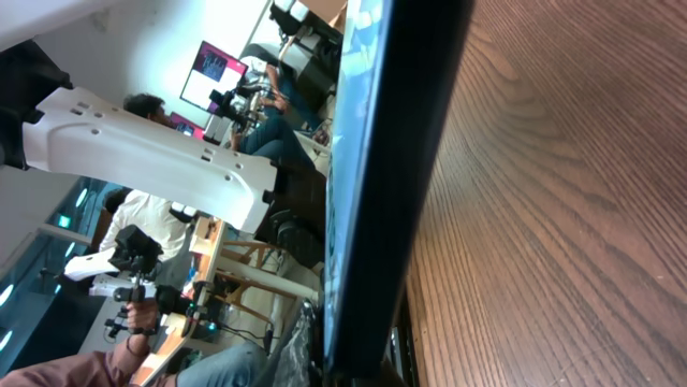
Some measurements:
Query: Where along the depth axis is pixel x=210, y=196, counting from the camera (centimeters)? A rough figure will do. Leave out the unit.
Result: 32
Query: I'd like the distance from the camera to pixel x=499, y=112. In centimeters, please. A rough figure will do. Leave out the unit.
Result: 37
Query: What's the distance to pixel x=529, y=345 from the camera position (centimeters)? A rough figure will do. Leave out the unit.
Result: 24
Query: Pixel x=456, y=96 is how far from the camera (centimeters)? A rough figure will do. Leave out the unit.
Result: 45
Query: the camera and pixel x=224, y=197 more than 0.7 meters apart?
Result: No.
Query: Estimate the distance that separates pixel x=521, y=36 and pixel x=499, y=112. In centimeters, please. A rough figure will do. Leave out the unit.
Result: 10
